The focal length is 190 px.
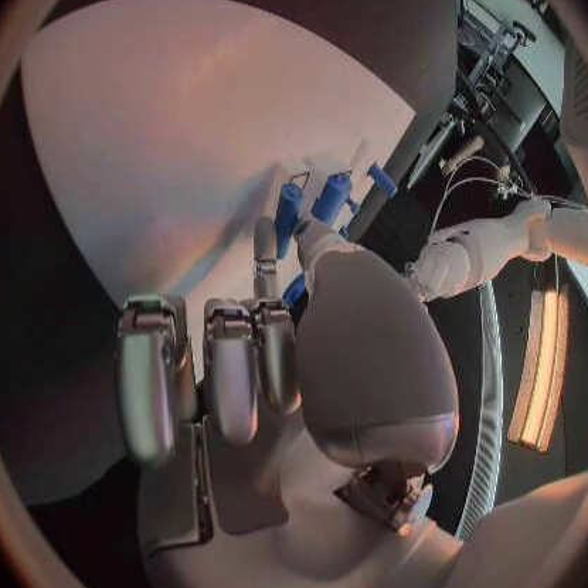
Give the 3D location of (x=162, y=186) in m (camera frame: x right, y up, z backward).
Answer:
(-0.058, 0.037, -0.066)

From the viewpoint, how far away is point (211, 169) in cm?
8.1

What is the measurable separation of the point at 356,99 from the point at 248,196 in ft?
0.347

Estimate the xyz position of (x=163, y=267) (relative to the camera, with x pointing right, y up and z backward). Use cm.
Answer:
(-7.6, 1.2, -9.6)

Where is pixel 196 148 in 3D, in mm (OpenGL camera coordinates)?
(-43, 50, -67)

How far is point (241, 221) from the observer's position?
0.414 ft

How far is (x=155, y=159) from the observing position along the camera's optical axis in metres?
0.056

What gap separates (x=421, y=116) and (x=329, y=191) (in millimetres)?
332

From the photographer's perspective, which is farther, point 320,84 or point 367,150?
point 367,150

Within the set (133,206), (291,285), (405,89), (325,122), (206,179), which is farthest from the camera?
(291,285)

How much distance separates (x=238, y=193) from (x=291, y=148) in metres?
0.042

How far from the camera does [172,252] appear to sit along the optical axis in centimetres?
9.5

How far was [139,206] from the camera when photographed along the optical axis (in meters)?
0.062

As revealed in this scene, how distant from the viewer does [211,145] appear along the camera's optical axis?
0.071 meters

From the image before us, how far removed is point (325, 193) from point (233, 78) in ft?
0.321

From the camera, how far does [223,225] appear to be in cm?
11.5

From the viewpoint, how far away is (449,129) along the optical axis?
935 millimetres

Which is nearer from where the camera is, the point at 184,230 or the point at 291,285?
the point at 184,230

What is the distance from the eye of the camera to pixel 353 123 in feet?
0.441

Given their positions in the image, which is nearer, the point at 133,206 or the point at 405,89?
the point at 133,206

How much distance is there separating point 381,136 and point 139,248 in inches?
10.26

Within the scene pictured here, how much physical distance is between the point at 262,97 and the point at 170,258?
8.6cm

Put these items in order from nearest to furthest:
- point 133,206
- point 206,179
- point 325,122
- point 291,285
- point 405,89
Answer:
1. point 133,206
2. point 206,179
3. point 325,122
4. point 405,89
5. point 291,285
